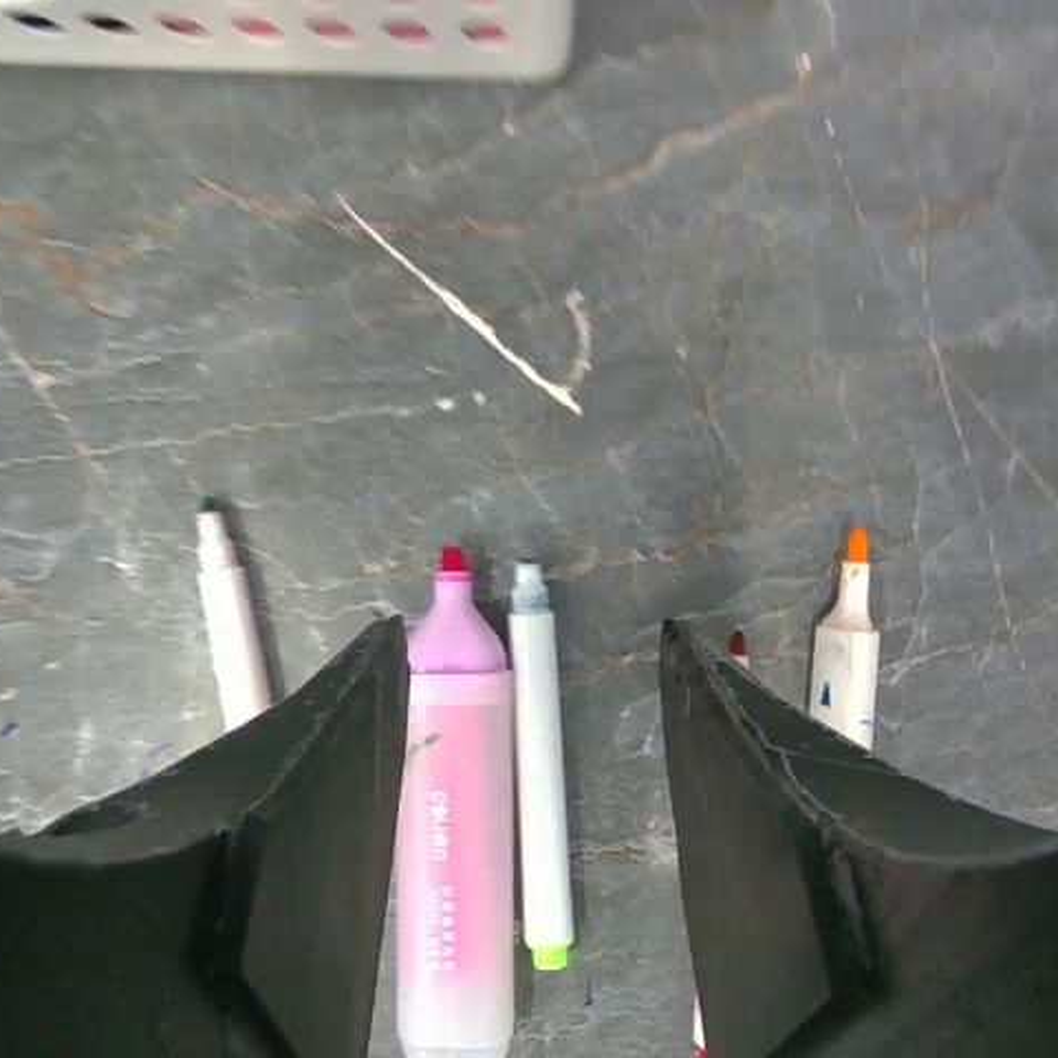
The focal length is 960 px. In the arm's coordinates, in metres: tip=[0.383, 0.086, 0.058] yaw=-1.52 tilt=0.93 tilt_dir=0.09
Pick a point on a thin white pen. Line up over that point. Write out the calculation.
Thin white pen: pixel (541, 750)
Spot straight below the gripper: (545, 625)
Error right in the image ≈ -0.001 m
Error up in the image ≈ -0.025 m
Image right, in the arm's axes = (cos(yaw), sin(yaw)) = (cos(-1.52), sin(-1.52)) = (0.051, -0.999)
Image up, in the arm's axes = (-sin(yaw), cos(yaw)) = (0.999, 0.051)
Move = error right × image right + error up × image up = -0.001 × (0.051, -0.999) + (-0.025) × (0.999, 0.051) = (-0.025, 0.000) m
New position = tip + move = (0.383, 0.086) + (-0.025, 0.000) = (0.358, 0.086) m
Distance to move = √((-0.025)² + 0.000²) = 0.025 m
Already lined up (within 0.02 m)? 0.025 ≥ 0.02, so no
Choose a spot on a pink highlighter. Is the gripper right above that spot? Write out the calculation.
Pink highlighter: pixel (459, 816)
Spot straight below the gripper: (545, 625)
Error right in the image ≈ -0.017 m
Error up in the image ≈ -0.037 m
Image right, in the arm's axes = (cos(yaw), sin(yaw)) = (cos(-1.52), sin(-1.52)) = (0.051, -0.999)
Image up, in the arm's axes = (-sin(yaw), cos(yaw)) = (0.999, 0.051)
Move = error right × image right + error up × image up = -0.017 × (0.051, -0.999) + (-0.037) × (0.999, 0.051) = (-0.038, 0.015) m
New position = tip + move = (0.383, 0.086) + (-0.038, 0.015) = (0.345, 0.101) m
Distance to move = √((-0.038)² + 0.015²) = 0.041 m
Lined up (within 0.02 m)? 0.041 ≥ 0.02, so no
